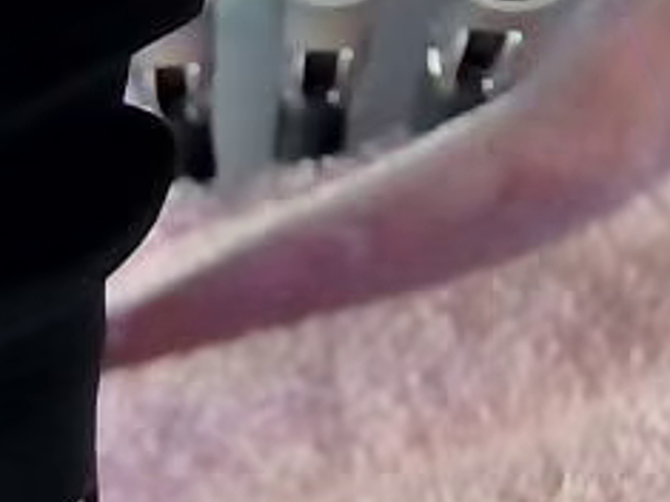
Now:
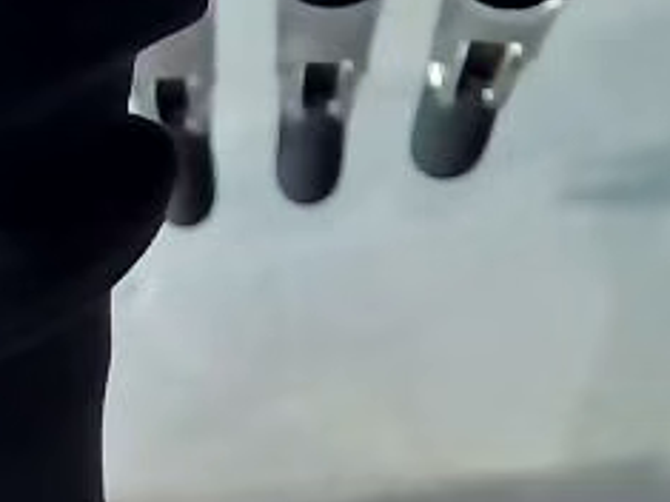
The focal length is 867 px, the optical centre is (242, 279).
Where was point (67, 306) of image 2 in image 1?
on the gripper
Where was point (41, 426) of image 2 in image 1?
on the gripper
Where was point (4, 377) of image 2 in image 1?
on the gripper
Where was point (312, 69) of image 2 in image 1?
on the gripper
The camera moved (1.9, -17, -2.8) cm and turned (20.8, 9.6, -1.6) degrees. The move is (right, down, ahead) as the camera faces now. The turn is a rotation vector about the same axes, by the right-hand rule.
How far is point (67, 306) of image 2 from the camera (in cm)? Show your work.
In image 1: it moves with the camera, so can't triangulate
Depth by eye ≈ 6.2 cm
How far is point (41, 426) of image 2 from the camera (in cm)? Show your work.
In image 1: it moves with the camera, so can't triangulate
Depth by eye ≈ 6.8 cm
